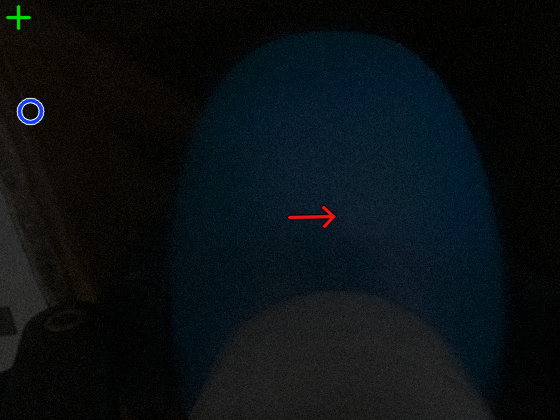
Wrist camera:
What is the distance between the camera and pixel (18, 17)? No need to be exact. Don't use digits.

seven centimetres

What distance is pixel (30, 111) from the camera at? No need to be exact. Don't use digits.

seven centimetres

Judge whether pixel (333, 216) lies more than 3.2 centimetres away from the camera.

yes

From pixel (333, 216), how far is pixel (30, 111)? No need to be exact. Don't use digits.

five centimetres

